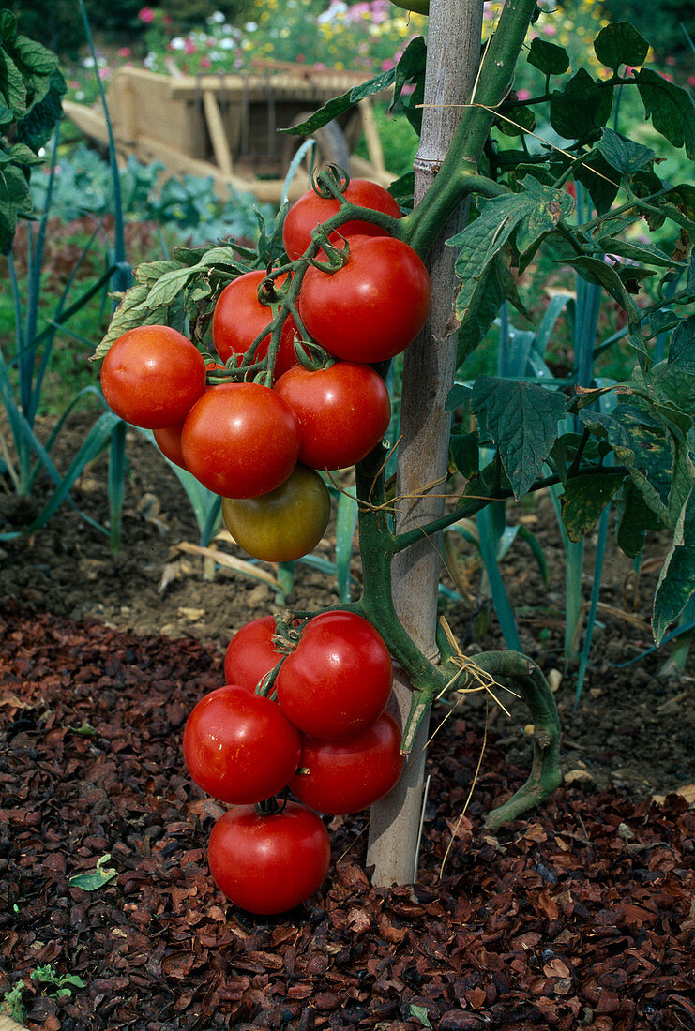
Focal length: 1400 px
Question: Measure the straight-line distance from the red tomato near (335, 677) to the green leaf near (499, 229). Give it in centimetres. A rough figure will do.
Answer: roughly 28 centimetres

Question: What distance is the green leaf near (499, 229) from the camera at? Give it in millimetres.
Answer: roughly 753 millimetres

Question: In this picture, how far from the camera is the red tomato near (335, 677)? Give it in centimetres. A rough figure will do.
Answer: roughly 84 centimetres

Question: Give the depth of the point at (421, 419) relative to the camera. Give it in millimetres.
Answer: roughly 899 millimetres

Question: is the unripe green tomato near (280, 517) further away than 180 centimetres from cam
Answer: no

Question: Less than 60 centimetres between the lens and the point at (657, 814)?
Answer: no

